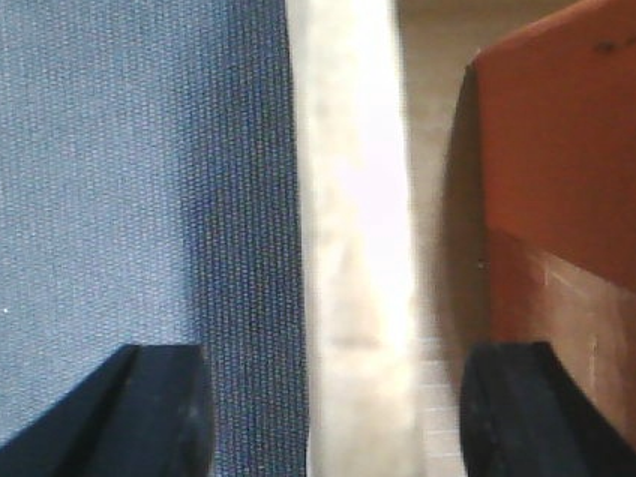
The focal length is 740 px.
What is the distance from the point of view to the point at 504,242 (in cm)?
20.7

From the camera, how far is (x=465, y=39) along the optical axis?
236mm

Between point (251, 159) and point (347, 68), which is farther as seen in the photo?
point (251, 159)

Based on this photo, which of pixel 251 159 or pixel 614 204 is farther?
pixel 251 159

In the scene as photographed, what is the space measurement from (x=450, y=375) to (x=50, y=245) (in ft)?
0.45

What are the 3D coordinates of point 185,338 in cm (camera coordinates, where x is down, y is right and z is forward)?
(3.3, -4.4, 24.9)

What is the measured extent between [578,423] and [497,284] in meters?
0.14

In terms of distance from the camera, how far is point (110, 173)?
246mm

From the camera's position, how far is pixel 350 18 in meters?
0.08

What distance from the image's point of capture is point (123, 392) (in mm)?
100

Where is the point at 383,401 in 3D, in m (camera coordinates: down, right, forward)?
(0.018, 0.007, 0.082)

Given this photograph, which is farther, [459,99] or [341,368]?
[459,99]

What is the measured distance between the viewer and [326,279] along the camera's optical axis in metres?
0.08

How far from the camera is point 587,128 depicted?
0.14m

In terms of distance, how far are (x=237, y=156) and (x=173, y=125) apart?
2.4 centimetres

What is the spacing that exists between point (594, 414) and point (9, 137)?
0.21m

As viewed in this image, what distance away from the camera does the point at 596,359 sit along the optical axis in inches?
5.71

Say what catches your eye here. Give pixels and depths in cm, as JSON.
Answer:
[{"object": "rust-coloured slab", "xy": [632, 183], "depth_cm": 12.1}]
